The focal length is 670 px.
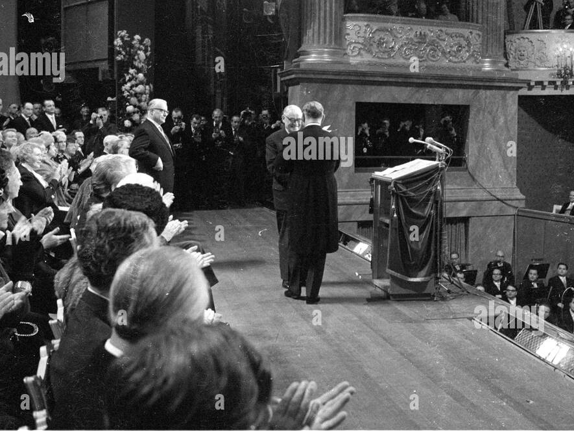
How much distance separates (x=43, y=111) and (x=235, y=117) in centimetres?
347

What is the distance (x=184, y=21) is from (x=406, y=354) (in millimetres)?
9990

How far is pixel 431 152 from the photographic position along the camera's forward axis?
11889 millimetres

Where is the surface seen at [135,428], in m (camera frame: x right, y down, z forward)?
(-0.44, 0.62, 2.03)

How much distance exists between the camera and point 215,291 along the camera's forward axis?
6.42m

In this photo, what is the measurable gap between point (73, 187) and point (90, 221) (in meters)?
5.28

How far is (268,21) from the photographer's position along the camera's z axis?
14375 mm

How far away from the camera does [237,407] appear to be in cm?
181

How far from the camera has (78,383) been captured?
2.15m

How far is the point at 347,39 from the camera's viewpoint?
11.1 m

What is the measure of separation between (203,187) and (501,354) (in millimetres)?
8003

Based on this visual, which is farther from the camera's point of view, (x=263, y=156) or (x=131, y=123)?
(x=263, y=156)

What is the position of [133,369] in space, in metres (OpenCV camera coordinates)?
(-0.41, 0.41, 1.84)

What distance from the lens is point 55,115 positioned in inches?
394

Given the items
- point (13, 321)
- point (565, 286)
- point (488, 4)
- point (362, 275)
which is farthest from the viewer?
point (488, 4)

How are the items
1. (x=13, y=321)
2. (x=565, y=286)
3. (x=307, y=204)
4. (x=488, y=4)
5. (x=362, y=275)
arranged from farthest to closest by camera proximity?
1. (x=488, y=4)
2. (x=565, y=286)
3. (x=362, y=275)
4. (x=307, y=204)
5. (x=13, y=321)

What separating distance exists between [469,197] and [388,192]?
631cm

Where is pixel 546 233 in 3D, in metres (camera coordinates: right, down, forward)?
(4.63, 0.33, 11.83)

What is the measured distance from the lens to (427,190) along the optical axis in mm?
5783

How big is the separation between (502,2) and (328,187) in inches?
323

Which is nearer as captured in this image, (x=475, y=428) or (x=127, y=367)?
(x=127, y=367)

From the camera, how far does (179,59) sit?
1307 cm

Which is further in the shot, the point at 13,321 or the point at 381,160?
the point at 381,160
